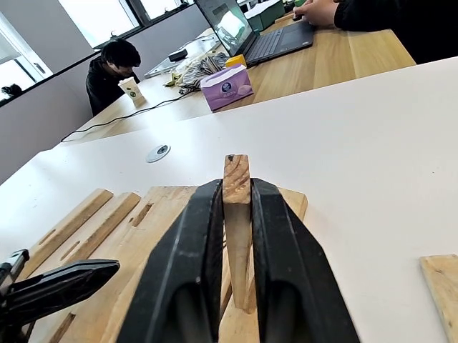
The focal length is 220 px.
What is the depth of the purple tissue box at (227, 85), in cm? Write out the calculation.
True span ≈ 11.5 cm
Edges: (204, 95), (247, 77)
Span in the image = sqrt((247 - 204)^2 + (95 - 77)^2) = 47 px
Depth = focal length * true span / span in the image = 220 * 11.5 / 47 = 53.8 cm
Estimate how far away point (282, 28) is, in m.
0.91
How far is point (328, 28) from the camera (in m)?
0.69
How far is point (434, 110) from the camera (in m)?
0.27
